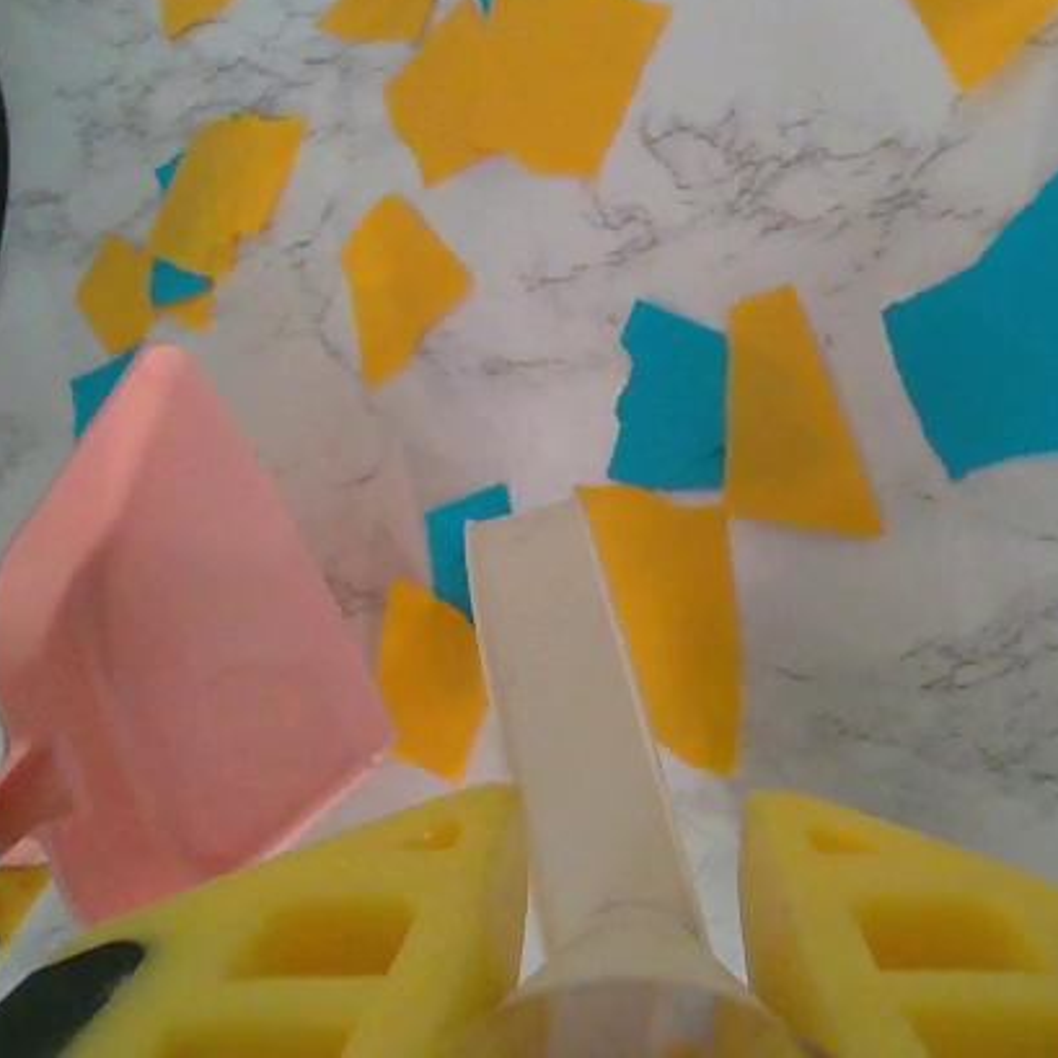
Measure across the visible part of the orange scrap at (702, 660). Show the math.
Actual size ≈ 7.2 cm
Edge pixels: (650, 495), (734, 761)
Apparent size = √((734 - 650)² + (761 - 495)²) = 279 px
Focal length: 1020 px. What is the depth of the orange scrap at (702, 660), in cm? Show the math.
Distance from the camera = focal length · actual size / apparent size = 1020 · 7.2 / 279 = 26.3 cm
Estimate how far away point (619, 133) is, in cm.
29.5
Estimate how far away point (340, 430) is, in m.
0.343
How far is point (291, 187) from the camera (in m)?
0.370
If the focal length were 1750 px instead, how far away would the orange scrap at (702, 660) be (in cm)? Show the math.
Distance from the camera = focal length · actual size / apparent size = 1750 · 7.2 / 279 = 45.2 cm
